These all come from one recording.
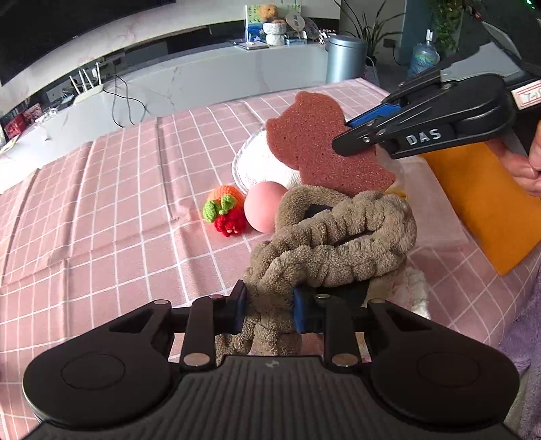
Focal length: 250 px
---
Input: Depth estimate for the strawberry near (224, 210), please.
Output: 24.5 centimetres
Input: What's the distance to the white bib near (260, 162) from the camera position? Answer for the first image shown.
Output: 29.6 centimetres
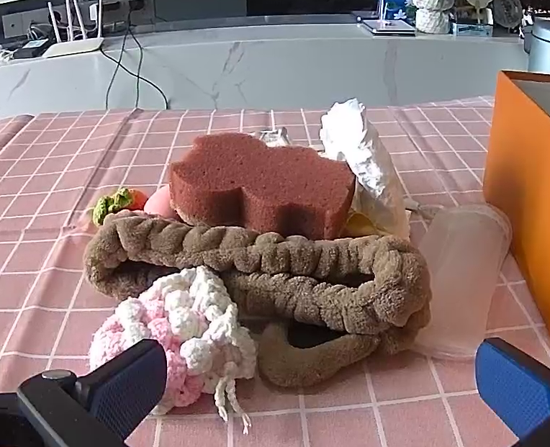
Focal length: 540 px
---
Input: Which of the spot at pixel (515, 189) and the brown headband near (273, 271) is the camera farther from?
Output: The spot at pixel (515, 189)
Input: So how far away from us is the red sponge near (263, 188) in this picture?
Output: 34.2 centimetres
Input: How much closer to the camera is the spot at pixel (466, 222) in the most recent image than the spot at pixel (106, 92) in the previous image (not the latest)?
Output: 59.0 centimetres
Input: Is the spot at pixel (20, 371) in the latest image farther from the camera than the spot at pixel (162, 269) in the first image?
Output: Yes
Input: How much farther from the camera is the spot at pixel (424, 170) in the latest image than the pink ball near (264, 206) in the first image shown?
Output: 28.6 centimetres
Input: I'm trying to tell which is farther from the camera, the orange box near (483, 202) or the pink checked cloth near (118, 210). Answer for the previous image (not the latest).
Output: The pink checked cloth
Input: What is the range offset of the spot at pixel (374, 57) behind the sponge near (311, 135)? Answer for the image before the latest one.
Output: 130.6 centimetres
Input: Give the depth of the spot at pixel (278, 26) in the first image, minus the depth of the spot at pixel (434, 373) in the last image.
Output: 87.2 centimetres
